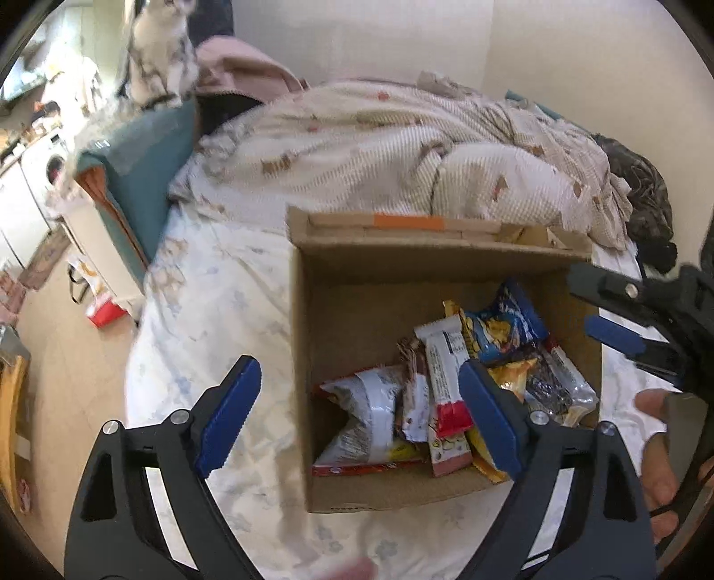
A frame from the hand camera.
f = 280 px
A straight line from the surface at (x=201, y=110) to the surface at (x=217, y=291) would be 59.2 cm long.
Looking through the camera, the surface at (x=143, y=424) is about 21.0 cm away.
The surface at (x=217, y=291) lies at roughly 34.3 cm from the camera.
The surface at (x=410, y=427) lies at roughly 18.3 cm from the camera.
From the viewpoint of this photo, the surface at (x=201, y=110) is 55.6 cm away.
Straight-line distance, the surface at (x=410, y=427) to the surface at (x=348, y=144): 48.5 cm.
